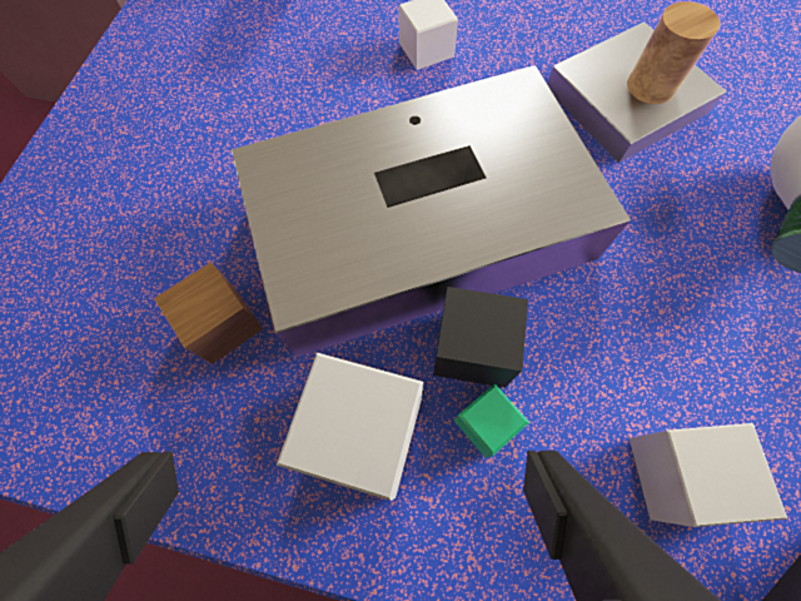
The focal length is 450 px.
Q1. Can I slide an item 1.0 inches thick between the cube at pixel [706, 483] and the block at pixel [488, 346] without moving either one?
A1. Yes

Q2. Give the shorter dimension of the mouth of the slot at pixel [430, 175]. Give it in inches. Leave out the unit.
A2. 0.7

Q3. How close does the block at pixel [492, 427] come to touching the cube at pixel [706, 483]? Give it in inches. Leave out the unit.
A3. 1.7

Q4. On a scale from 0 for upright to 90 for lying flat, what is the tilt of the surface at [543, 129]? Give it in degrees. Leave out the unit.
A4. 90

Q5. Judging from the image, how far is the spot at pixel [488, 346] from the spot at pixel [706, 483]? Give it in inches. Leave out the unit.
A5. 3.3

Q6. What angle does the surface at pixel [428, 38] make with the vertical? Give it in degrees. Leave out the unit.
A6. 0

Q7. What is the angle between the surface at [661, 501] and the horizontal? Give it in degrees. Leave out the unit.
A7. 90

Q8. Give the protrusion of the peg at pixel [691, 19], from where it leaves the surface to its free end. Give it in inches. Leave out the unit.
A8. 1.4

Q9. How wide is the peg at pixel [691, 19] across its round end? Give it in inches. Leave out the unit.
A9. 1.0

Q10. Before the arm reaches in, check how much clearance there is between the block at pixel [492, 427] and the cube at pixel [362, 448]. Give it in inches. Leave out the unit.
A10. 0.6

